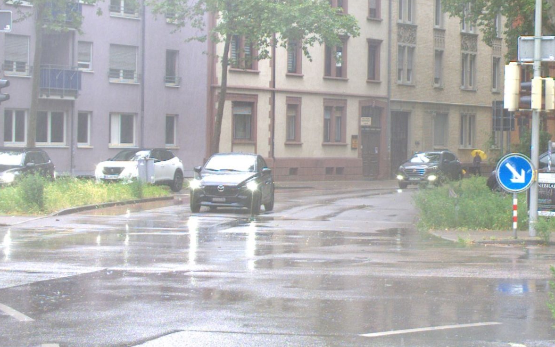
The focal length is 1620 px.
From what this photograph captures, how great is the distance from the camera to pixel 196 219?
34083 mm

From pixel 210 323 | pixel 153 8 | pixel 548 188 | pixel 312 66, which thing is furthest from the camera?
pixel 312 66

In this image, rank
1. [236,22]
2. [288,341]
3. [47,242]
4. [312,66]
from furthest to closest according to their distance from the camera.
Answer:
[312,66] → [236,22] → [47,242] → [288,341]

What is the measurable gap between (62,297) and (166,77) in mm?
39946

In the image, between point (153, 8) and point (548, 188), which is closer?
point (548, 188)

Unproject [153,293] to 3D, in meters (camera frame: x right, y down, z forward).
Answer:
(-1.17, 1.13, 15.33)

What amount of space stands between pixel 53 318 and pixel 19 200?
6.22m

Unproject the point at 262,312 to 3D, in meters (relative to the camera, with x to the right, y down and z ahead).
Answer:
(-0.13, 1.20, 14.06)

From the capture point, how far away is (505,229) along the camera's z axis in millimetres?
31881

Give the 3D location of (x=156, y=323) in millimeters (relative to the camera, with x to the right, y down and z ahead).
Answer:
(-956, 1180, 12800)

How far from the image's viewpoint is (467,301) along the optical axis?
90.6ft

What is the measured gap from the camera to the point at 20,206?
35.6 m

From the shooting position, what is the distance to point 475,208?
106 feet

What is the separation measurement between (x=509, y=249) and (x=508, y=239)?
22 centimetres

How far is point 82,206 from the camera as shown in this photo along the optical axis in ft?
122

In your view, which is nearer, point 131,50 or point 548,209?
point 548,209

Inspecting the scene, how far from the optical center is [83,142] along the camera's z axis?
214ft

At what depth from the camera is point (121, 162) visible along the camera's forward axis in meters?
56.0

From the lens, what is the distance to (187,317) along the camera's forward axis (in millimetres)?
13228

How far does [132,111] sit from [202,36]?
229 inches

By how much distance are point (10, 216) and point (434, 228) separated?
8616mm

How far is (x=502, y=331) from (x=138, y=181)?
21.1 metres

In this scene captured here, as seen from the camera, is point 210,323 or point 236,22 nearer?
point 210,323
